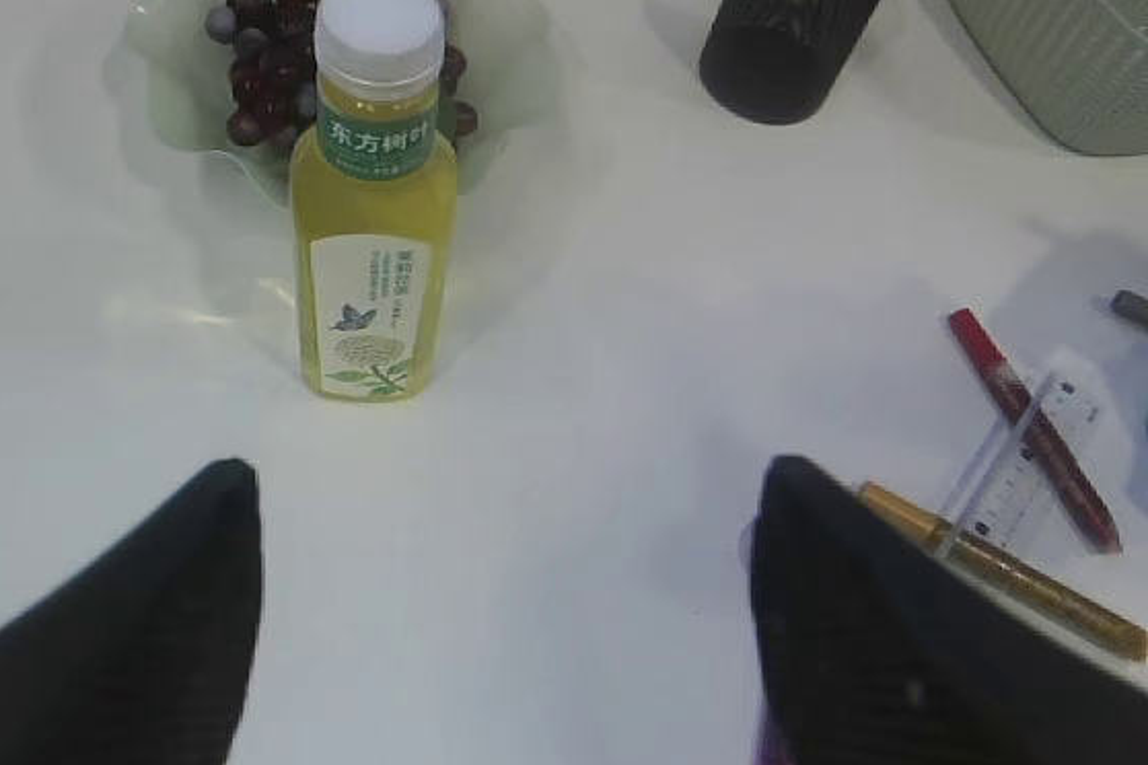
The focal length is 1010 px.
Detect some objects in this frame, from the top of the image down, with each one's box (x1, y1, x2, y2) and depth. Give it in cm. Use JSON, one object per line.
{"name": "red marker pen", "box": [948, 308, 1121, 553], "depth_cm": 47.5}
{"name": "brown marker pen", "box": [858, 481, 1148, 660], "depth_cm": 44.2}

